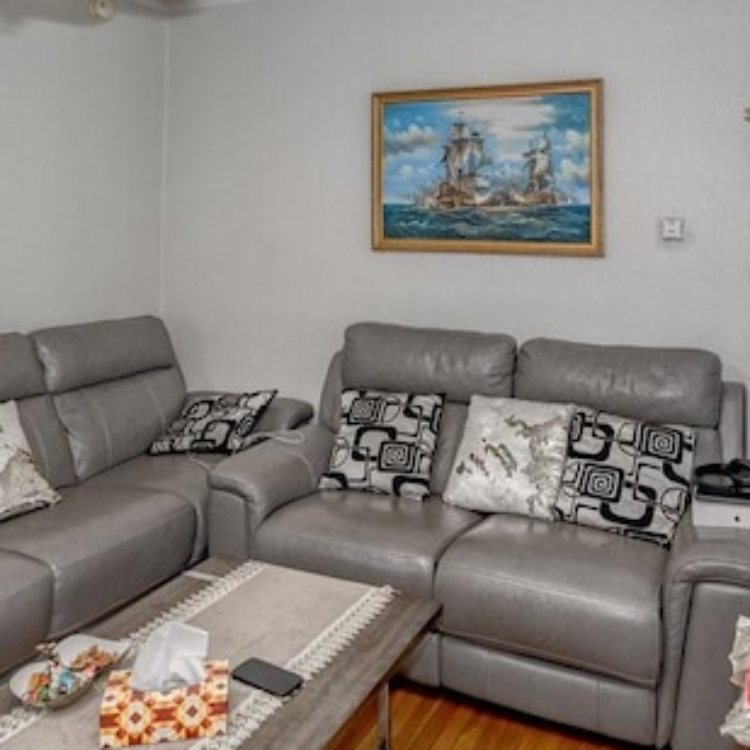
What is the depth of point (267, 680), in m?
1.894
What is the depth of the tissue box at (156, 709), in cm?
169.8
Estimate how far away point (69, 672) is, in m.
1.842
